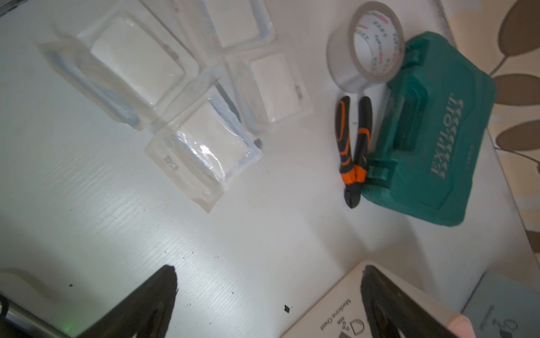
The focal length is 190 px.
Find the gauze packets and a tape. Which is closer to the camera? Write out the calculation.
Gauze packets: pixel (210, 143), depth ≈ 23.2 cm
Tape: pixel (367, 43), depth ≈ 29.1 cm
Depths: 23.2 < 29.1
Closer: gauze packets
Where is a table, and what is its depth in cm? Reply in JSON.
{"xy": [263, 228], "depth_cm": 26.1}
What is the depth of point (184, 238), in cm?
23.1
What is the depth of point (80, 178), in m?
0.20
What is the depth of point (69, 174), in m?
0.19
